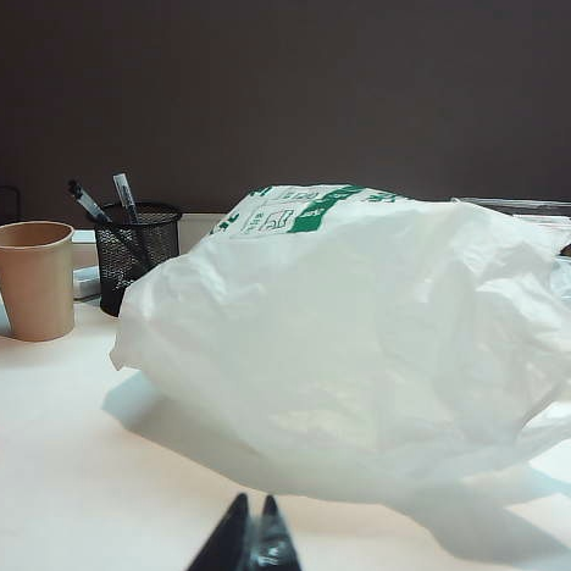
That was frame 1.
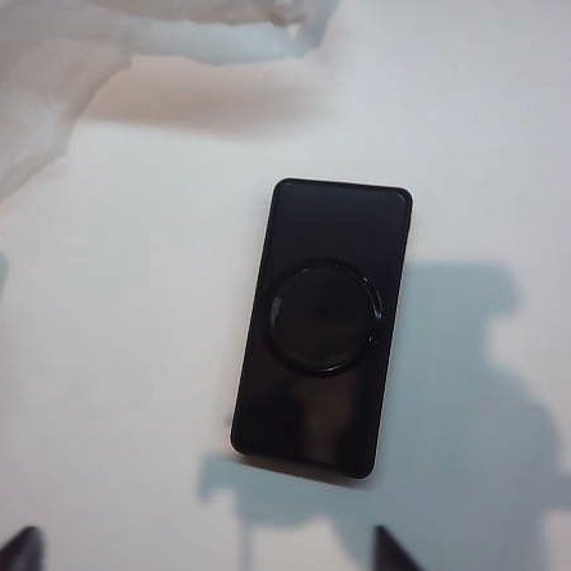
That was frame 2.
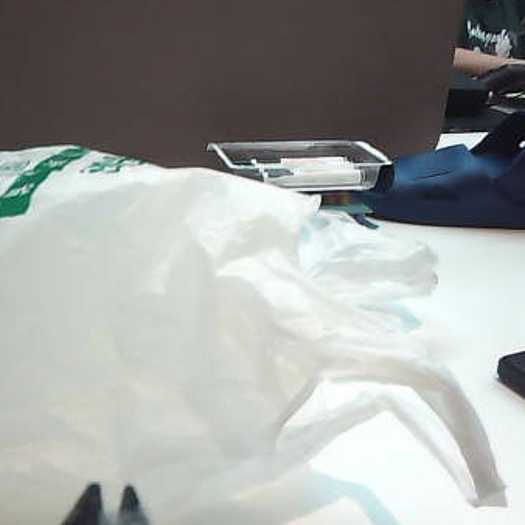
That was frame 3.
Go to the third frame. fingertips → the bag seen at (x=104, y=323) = 23.7 centimeters
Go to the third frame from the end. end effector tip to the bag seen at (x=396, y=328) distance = 22.8 centimeters
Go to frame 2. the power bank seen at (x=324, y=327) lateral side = Right
